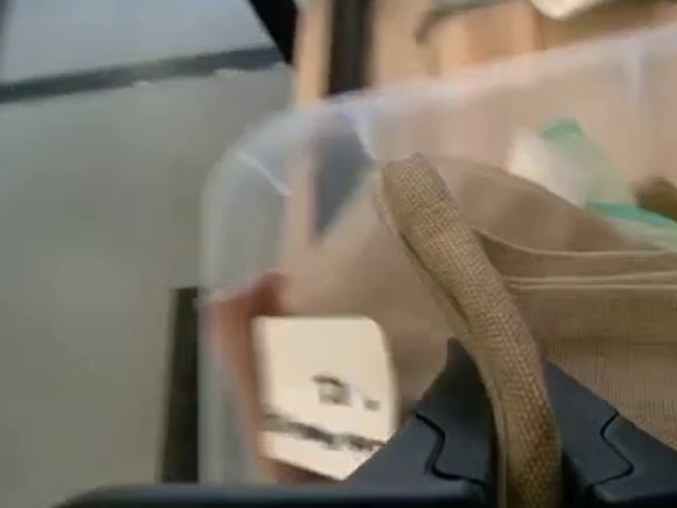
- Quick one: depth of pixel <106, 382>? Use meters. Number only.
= 1.328
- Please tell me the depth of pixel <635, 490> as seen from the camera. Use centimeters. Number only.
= 5.1
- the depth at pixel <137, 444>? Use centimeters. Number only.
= 125.3
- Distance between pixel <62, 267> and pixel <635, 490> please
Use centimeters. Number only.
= 156.1
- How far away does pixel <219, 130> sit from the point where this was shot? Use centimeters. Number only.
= 146.9
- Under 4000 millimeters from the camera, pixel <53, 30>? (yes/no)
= yes
